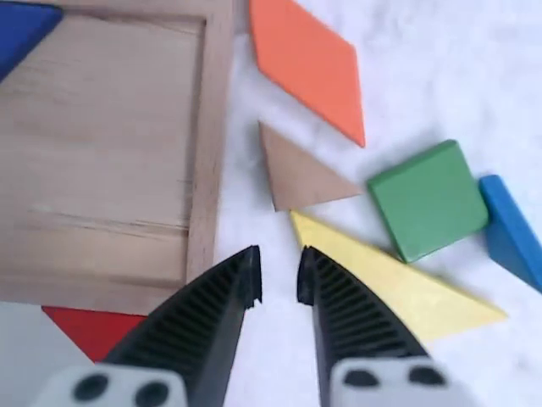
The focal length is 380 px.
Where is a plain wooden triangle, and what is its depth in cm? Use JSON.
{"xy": [296, 174], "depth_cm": 14.3}
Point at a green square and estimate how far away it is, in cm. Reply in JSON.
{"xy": [428, 199], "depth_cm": 14.2}
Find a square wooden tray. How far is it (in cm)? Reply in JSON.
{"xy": [212, 127], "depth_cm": 14.7}
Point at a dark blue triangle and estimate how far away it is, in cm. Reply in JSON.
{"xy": [21, 35], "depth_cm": 13.6}
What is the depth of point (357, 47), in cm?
14.1
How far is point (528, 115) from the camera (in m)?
0.145
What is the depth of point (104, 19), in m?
0.137
